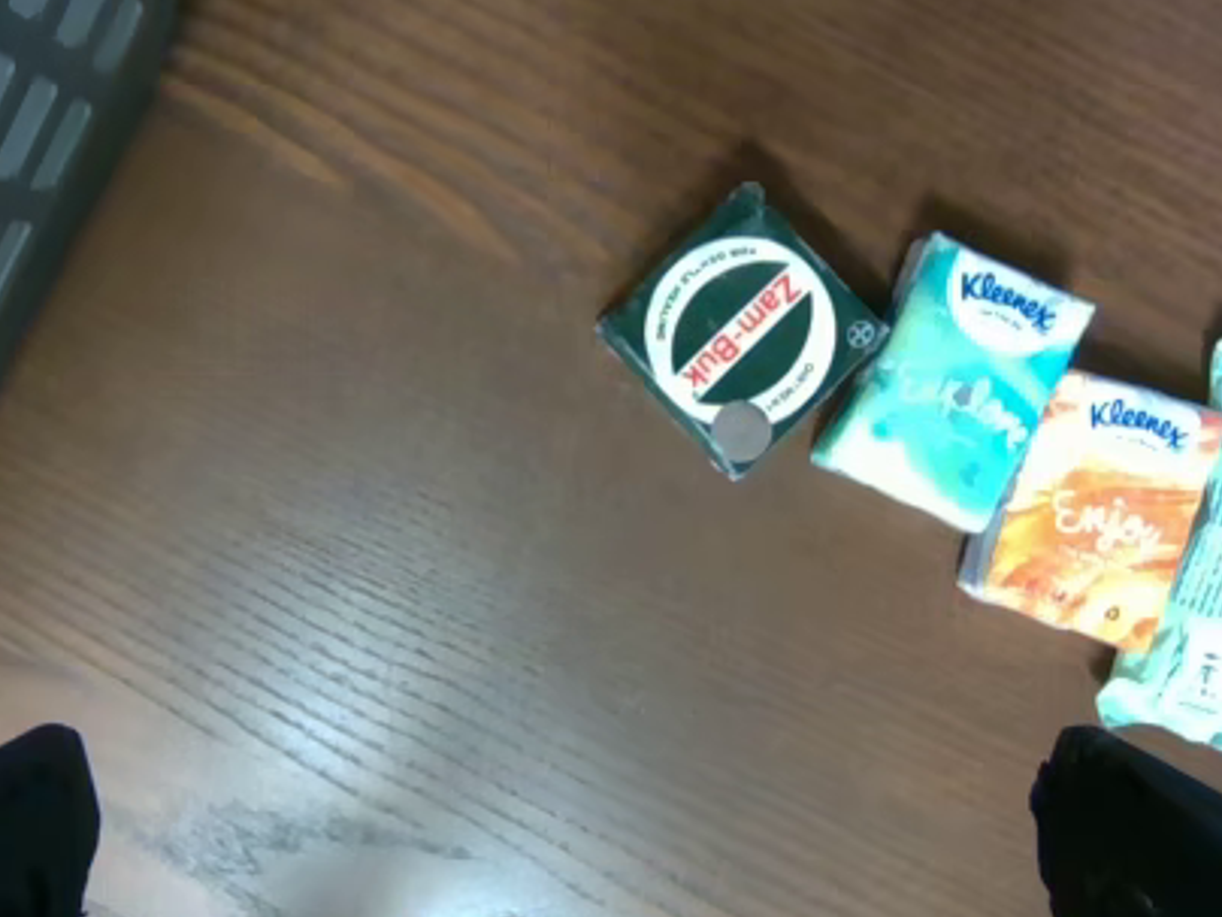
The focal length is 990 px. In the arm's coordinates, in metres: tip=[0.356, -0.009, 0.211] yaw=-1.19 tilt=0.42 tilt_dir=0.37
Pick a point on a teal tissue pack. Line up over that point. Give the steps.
Teal tissue pack: pixel (927, 437)
Spot straight below the gripper: (544, 521)
Offset right in the image ≈ 0.109 m
Offset up in the image ≈ 0.030 m
Image right, in the arm's axes = (cos(yaw), sin(yaw)) = (cos(-1.19), sin(-1.19)) = (0.372, -0.928)
Image up, in the arm's axes = (-sin(yaw), cos(yaw)) = (0.928, 0.372)
Move = offset right · image right + offset up · image up = 0.109 · (0.372, -0.928) + 0.030 · (0.928, 0.372) = (0.068, -0.090) m
New position = tip + move = (0.356, -0.009) + (0.068, -0.090) = (0.424, -0.099) m
Distance to move = √(0.068² + (-0.090)²) = 0.113 m
Lined up before moving (within 0.02 m)? 0.113 ≥ 0.02, so no
